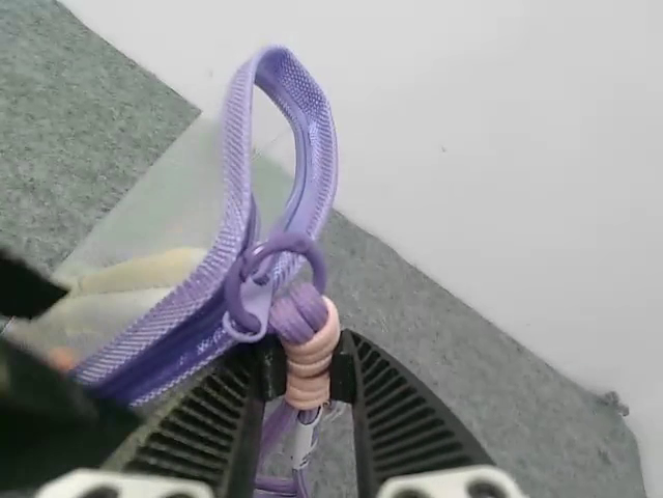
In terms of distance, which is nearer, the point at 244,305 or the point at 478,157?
the point at 244,305

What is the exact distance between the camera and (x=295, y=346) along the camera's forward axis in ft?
0.375

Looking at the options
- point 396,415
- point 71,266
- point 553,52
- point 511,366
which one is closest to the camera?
point 396,415

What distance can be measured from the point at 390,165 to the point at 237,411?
43.9 cm

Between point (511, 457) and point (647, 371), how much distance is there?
0.277m

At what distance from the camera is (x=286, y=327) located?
0.111 metres

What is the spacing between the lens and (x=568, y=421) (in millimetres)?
550

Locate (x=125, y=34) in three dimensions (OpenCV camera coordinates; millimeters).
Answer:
(-223, -223, 486)

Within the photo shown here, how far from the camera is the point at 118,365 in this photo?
0.128m

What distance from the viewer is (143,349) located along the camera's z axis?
12.5cm

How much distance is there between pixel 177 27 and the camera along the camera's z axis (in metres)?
0.471

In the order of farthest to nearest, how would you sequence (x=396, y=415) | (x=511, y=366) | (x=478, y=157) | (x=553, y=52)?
(x=511, y=366), (x=478, y=157), (x=553, y=52), (x=396, y=415)

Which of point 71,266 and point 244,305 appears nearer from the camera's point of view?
point 244,305

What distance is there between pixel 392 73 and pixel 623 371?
1.580ft

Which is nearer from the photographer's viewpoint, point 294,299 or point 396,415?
point 396,415

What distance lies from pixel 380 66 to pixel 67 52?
0.977 feet

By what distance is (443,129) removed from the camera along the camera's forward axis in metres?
0.474

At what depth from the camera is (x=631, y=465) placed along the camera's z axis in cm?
57.1

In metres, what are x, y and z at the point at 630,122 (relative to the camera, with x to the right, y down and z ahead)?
(0.269, -0.118, 0.436)

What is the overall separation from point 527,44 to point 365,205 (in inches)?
8.96

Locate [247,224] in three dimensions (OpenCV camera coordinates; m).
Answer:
(-0.023, -0.006, 0.112)

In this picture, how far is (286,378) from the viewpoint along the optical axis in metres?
0.120

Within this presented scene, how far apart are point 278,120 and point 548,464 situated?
45.5 cm
